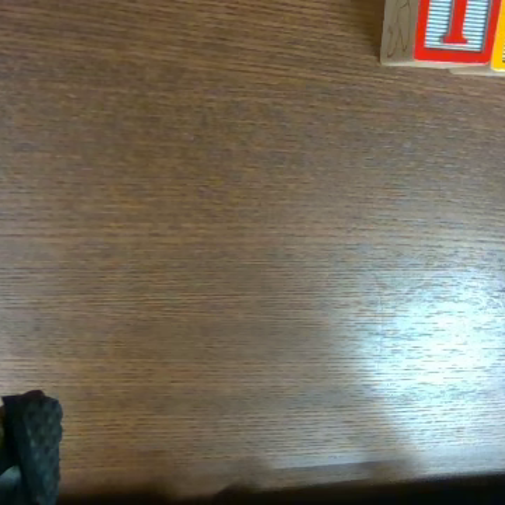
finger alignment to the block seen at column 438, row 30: right by 5.4 centimeters, then up by 7.3 centimeters
